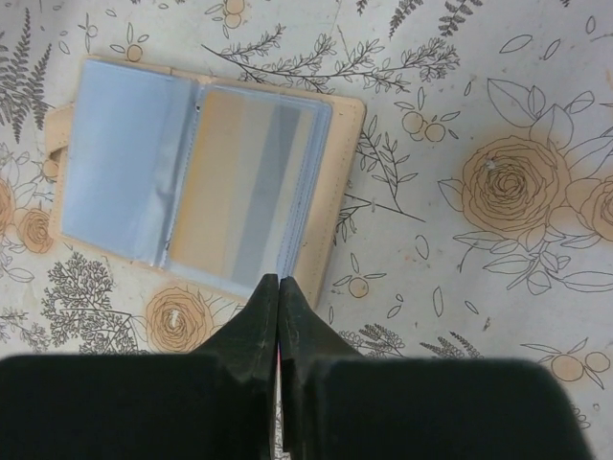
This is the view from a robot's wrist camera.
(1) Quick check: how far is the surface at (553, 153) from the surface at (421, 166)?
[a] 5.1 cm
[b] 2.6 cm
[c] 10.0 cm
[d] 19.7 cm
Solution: a
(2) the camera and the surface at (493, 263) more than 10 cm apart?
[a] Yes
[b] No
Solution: a
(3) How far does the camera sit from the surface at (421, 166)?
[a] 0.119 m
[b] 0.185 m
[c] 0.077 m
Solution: b
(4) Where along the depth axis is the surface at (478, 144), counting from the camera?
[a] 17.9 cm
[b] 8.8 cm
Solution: a
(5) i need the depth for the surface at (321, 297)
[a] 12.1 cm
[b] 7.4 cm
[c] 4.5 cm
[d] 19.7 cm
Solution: d
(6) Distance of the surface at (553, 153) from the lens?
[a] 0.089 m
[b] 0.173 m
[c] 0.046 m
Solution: b
